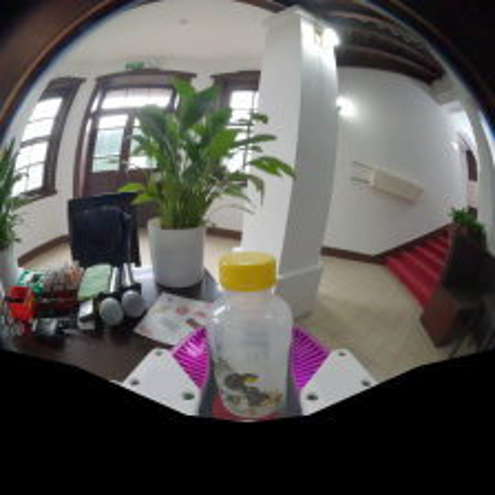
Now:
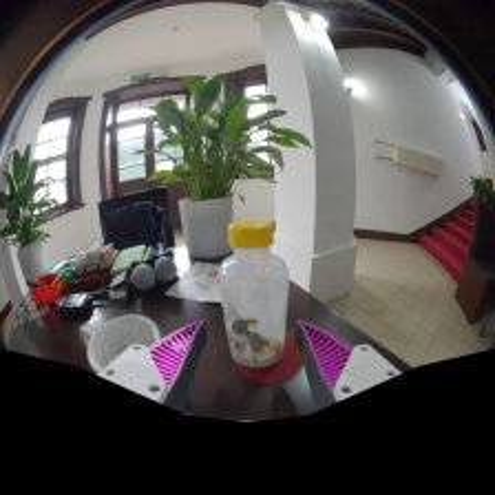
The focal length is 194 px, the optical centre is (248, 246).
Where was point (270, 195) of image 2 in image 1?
[239, 203]
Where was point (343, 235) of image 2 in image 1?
[310, 257]
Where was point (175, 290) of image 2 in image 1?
[144, 328]
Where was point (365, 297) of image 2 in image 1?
[326, 317]
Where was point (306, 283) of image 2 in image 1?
hidden
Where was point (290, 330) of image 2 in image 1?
hidden
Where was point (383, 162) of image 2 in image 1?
[358, 183]
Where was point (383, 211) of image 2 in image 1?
[351, 231]
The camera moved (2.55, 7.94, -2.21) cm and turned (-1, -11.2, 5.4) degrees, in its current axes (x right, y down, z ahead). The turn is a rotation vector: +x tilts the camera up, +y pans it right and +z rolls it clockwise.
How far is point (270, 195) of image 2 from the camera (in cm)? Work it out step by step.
Same point in image 1: (239, 203)
Lens distortion: small
With the camera's turn undone = (239, 203) rotated by (1, 11.2, -5.4) degrees = (273, 198)
Shift in x = 273 - 270 = 3 px, too small to triangulate
Estimated depth ≈ 315.0 cm
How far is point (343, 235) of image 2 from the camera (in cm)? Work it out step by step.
Same point in image 1: (310, 257)
Lens distortion: too large to triangulate
Estimated depth ≈ 120.9 cm
